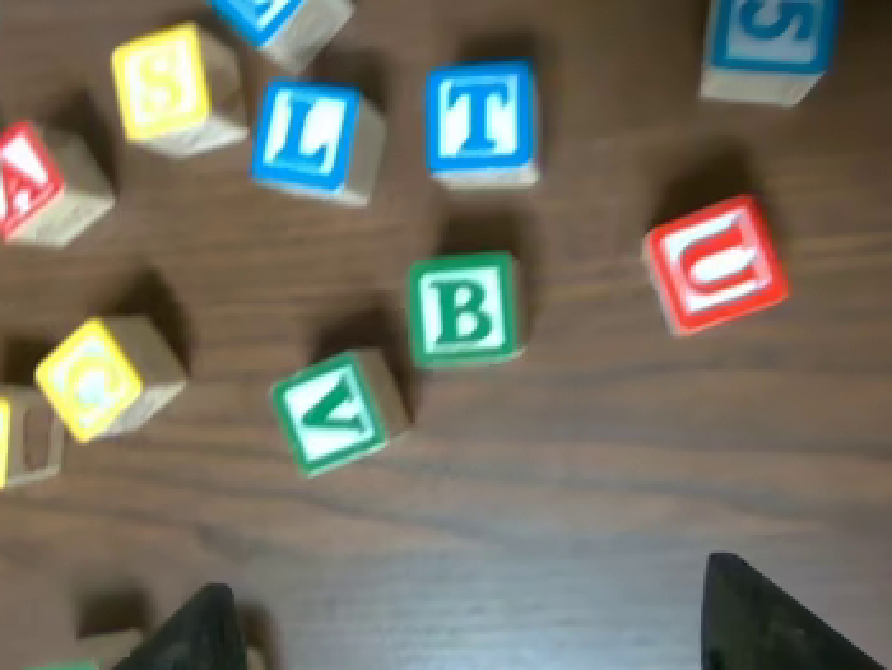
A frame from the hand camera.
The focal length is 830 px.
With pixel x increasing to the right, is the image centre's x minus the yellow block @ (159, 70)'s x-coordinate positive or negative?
Positive
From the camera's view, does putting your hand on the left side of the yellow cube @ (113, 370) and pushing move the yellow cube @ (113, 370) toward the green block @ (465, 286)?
Yes
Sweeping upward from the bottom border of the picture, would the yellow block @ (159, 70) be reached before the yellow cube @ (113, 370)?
No
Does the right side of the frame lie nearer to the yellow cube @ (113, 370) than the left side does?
No
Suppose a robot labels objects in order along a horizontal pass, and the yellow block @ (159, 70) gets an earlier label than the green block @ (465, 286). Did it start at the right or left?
Left
